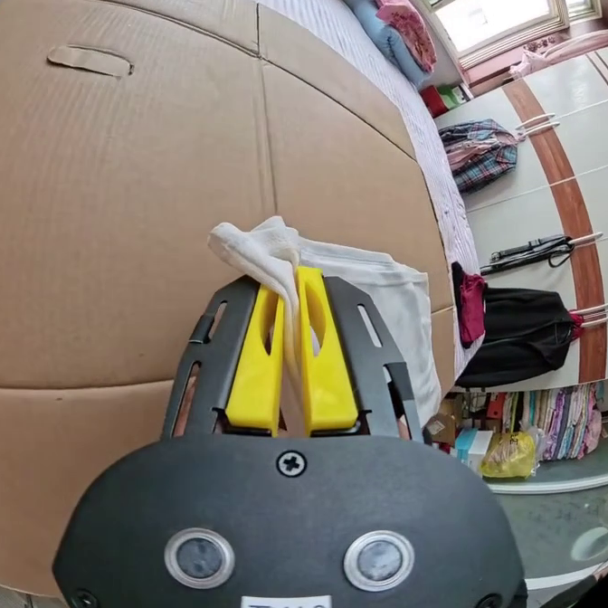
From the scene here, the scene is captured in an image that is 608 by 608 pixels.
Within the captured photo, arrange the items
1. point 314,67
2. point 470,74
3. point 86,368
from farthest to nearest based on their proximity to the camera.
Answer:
1. point 470,74
2. point 314,67
3. point 86,368

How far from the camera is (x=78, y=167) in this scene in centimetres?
20.6

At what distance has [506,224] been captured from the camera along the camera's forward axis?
218.8 cm

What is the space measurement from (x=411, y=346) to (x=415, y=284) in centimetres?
18.8

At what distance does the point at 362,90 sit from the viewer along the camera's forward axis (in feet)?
2.582

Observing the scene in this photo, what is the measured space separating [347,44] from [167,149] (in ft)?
4.410

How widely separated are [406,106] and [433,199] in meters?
0.752

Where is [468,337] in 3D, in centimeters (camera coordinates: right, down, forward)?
(85.5, 19.9, 118.4)

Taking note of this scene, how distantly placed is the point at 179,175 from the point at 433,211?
1.159m

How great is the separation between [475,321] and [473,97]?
10.195 ft

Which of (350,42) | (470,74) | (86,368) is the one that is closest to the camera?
(86,368)

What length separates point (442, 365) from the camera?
0.911m

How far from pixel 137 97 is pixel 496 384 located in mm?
3118

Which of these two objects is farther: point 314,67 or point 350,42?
point 350,42

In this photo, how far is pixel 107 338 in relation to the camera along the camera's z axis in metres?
0.235

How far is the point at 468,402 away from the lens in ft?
9.005

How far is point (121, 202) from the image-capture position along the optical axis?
25.0 centimetres

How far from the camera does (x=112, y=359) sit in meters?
0.237

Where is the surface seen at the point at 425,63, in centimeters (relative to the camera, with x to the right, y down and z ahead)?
(115.4, -205.6, 145.6)

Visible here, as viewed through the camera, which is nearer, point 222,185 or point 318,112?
point 222,185

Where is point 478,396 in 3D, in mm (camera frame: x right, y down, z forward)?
(2165, 1212, 2690)

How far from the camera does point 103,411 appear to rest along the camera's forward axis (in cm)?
22.2

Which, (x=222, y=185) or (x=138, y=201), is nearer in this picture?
(x=138, y=201)
